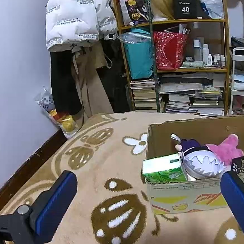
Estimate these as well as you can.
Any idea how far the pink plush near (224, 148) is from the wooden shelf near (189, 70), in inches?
33in.
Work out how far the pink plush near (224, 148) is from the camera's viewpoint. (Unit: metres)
0.29m.
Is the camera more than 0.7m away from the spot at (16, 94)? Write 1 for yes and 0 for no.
1
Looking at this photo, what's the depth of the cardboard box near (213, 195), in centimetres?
22cm.
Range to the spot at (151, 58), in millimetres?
1005mm.
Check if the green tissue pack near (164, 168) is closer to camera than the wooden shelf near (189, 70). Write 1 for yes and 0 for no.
1
